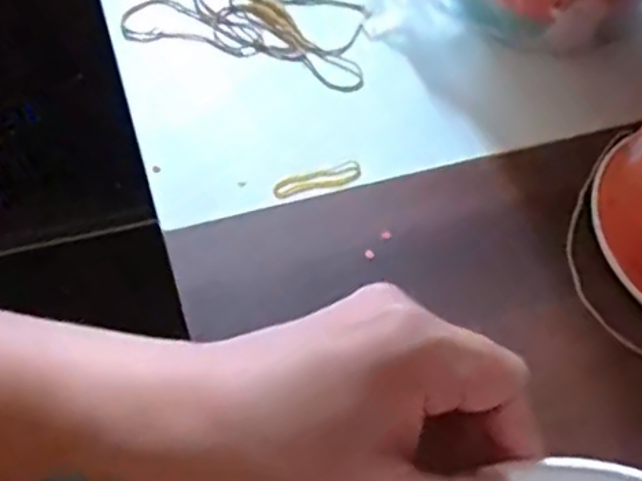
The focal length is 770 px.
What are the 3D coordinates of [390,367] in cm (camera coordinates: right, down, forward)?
(2.0, 3.6, 22.1)

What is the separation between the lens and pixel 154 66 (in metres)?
0.489

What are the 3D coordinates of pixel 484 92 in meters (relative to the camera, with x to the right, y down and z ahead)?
(0.111, -0.101, 0.521)

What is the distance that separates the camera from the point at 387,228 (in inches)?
17.33

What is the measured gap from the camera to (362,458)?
220 mm

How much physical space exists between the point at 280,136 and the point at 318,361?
0.270 m

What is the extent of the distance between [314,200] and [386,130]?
9.0cm

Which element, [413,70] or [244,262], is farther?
[413,70]

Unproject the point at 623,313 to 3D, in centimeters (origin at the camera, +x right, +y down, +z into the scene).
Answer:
(16.6, 4.0, 42.9)

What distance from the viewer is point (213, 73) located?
0.494 meters

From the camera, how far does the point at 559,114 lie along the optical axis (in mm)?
530

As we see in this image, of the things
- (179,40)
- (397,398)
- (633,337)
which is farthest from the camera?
(179,40)

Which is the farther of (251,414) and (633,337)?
(633,337)

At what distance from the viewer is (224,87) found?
0.490 meters

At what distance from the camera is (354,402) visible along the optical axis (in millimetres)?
220

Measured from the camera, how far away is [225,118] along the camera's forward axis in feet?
1.559

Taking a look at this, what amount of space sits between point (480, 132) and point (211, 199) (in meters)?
0.197

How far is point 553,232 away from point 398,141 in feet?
0.394

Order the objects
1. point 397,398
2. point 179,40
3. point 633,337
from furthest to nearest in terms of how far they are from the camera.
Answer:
point 179,40, point 633,337, point 397,398

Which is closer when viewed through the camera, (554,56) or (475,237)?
(475,237)

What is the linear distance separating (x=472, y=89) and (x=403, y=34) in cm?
6.0

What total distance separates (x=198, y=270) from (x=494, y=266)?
16.6 cm

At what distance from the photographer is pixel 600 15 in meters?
0.501
